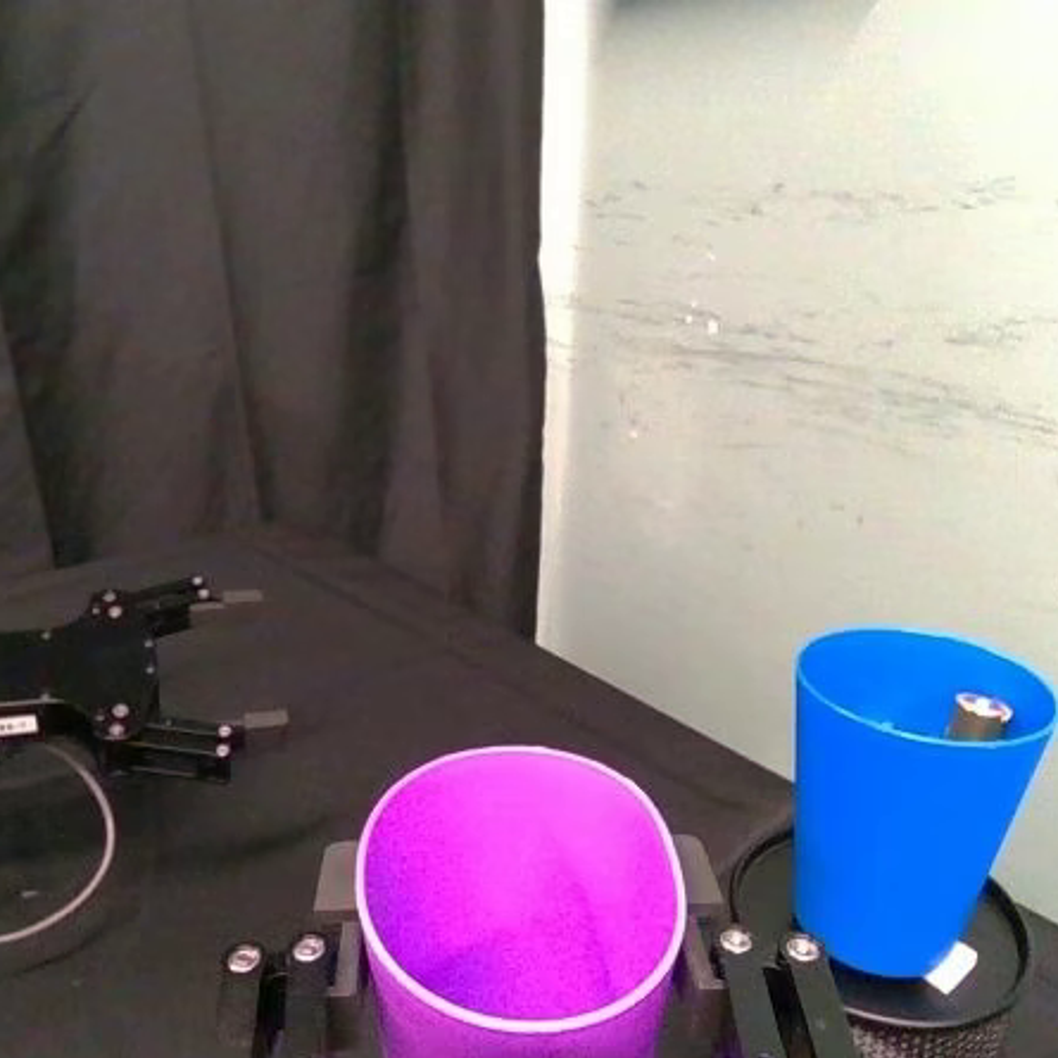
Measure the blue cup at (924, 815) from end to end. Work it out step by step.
Actual size ≈ 9.3 cm
Endpoints: (923, 974), (927, 634)
Apparent size = √((927 − 923)² + (974 − 634)²) = 340 px
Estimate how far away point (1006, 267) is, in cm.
62.5
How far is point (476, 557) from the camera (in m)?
1.02
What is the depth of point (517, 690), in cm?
61.2
